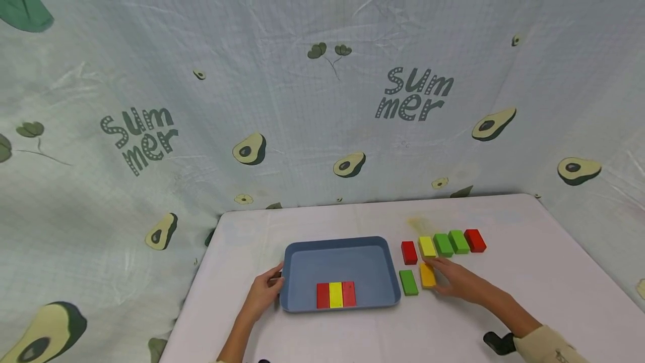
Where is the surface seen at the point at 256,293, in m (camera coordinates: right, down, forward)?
(-0.143, 0.257, 0.501)

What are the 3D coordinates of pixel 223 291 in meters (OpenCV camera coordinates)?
(-0.249, 0.296, 0.590)

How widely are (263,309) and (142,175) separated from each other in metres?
0.390

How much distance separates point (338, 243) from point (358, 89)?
44.2cm

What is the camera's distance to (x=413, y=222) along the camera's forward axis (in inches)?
27.98

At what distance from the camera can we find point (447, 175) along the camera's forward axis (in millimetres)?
728

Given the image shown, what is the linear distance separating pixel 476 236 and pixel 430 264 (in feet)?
0.544

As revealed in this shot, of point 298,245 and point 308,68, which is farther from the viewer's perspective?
point 298,245

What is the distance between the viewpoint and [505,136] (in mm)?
634

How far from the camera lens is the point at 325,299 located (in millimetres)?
551

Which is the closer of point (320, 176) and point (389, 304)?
point (389, 304)

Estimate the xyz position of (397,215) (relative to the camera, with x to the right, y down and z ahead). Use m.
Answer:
(0.222, 0.113, 0.736)

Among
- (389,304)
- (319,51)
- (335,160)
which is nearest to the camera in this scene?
(319,51)

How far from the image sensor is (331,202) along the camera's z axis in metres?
0.793

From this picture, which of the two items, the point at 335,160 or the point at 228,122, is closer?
the point at 228,122

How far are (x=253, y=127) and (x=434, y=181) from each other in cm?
55.1

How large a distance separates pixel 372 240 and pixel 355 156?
10.36 inches

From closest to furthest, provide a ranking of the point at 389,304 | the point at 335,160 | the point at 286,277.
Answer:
the point at 389,304
the point at 286,277
the point at 335,160

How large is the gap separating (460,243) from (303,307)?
0.427 m

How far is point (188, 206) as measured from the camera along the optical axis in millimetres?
640

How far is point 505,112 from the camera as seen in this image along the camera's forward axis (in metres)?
0.587

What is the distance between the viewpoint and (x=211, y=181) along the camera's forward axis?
0.676 m

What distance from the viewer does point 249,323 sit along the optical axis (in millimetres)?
464
